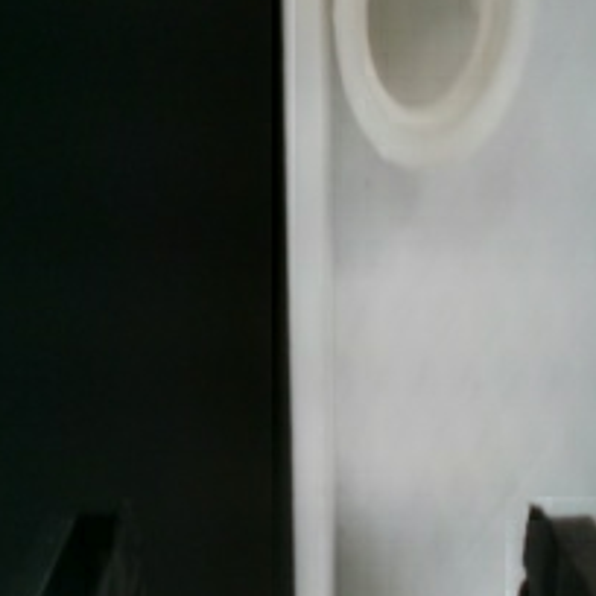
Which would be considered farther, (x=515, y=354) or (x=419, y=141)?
(x=515, y=354)

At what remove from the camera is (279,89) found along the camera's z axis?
11.2 cm

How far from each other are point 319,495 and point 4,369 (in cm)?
9.8

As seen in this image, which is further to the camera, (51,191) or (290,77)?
(51,191)

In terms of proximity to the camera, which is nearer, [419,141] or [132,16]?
[419,141]

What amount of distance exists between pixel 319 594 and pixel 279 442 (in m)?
0.029

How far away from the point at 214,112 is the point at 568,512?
4.11 inches

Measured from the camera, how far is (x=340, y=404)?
12.0cm

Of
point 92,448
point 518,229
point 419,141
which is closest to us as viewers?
point 419,141

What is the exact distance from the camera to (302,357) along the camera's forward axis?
95 millimetres

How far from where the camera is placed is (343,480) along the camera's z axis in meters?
0.123

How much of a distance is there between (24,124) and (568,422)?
0.144 metres

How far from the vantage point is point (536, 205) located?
0.106m

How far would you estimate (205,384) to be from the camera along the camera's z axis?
0.414 feet

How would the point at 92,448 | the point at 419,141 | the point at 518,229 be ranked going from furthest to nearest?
the point at 92,448, the point at 518,229, the point at 419,141

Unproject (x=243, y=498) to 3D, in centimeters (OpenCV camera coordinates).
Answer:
(-1.5, 3.2, 13.0)

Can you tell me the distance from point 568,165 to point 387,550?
0.069 metres

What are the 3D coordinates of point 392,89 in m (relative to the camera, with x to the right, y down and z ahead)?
(0.022, -0.027, 0.106)

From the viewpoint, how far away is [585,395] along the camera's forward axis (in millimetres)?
110

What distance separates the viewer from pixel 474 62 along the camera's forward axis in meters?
0.094

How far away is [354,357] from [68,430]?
0.084 meters

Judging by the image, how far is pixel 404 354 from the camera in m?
0.116

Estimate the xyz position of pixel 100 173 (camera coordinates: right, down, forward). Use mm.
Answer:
(-52, -18, 121)
